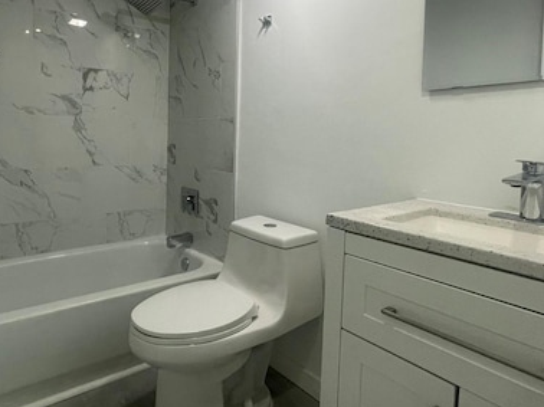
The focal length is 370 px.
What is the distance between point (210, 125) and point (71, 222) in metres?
1.07

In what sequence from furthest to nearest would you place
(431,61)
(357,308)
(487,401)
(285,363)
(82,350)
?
1. (285,363)
2. (82,350)
3. (431,61)
4. (357,308)
5. (487,401)

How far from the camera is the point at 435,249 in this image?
3.00 ft

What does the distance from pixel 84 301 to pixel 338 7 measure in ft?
5.43

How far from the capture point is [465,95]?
1292 millimetres

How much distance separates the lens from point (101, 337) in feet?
5.38

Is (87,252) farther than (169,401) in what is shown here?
Yes

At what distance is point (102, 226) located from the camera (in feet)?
7.65

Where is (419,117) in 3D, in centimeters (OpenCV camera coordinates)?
(49, -31, 139)

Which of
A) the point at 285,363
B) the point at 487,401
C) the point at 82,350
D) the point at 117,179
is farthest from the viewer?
the point at 117,179

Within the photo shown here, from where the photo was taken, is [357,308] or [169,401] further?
[169,401]

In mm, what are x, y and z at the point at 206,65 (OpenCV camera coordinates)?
(-408, -857, 2159)

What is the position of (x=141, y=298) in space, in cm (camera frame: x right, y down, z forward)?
(-63, 44, 175)

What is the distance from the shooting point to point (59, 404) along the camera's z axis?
1.57 m

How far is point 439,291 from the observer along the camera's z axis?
926 millimetres

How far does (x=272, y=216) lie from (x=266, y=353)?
1.98 ft

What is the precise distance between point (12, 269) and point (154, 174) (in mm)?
1060

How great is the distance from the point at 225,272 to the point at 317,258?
415mm

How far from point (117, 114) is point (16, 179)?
74cm

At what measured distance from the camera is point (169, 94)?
249cm

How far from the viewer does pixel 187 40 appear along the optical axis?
2269 mm

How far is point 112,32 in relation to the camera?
213 cm

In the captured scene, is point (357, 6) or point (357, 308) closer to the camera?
point (357, 308)
